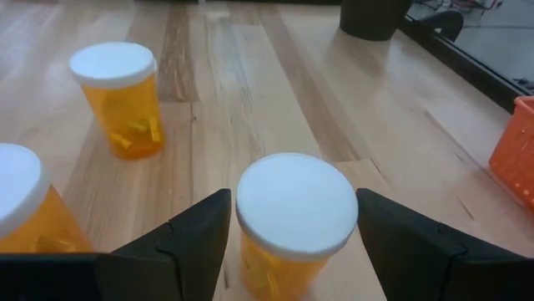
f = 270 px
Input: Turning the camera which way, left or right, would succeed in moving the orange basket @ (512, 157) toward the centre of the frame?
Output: Right.
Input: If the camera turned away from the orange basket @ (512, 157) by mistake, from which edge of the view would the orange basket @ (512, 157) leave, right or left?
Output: Right.
